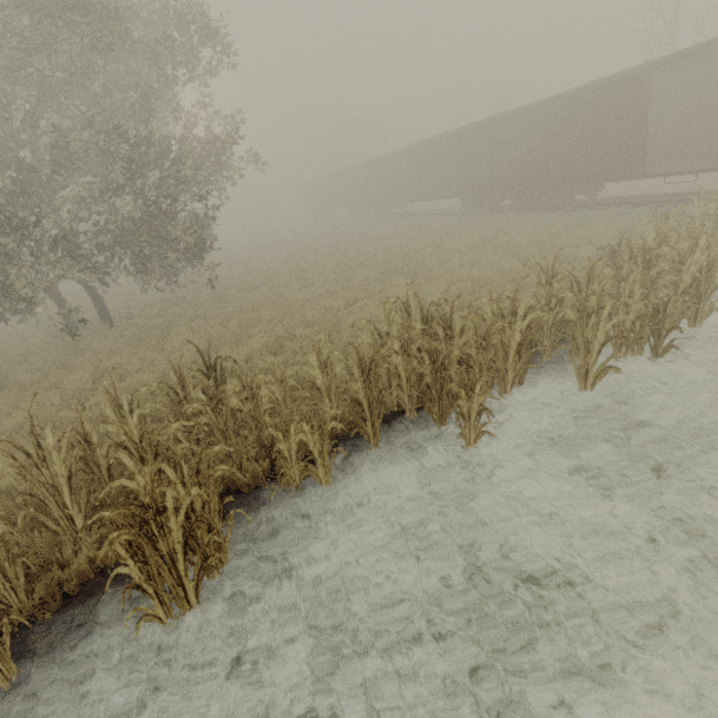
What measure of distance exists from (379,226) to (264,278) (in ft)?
53.9

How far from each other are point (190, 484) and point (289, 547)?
1.57m

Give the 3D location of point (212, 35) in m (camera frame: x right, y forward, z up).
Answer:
(-4.76, 14.19, 10.40)

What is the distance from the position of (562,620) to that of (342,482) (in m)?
3.01

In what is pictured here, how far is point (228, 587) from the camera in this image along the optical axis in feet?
15.7

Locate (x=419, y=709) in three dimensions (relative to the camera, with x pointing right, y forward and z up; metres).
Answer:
(0.48, 3.58, -2.85)

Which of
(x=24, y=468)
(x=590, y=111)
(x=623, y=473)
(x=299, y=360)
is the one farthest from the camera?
(x=590, y=111)

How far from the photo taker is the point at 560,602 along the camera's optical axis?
431cm

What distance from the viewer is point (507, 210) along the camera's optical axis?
25626 mm

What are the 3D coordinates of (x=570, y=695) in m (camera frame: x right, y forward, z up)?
(1.67, 3.58, -2.68)

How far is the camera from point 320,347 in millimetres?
6932

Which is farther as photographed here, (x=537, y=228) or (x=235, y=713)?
(x=537, y=228)

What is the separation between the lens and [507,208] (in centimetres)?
2555

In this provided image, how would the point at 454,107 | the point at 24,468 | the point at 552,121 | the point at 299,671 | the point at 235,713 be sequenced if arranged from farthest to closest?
the point at 454,107 → the point at 552,121 → the point at 24,468 → the point at 299,671 → the point at 235,713

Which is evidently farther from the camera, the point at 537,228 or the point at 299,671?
the point at 537,228

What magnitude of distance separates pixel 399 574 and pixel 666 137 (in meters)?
22.3

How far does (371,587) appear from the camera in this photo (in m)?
4.65

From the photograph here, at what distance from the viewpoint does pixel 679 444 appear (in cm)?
611

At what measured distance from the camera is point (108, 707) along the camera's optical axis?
12.3 ft

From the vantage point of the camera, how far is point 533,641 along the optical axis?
399cm

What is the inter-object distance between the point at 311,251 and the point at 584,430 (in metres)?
23.3
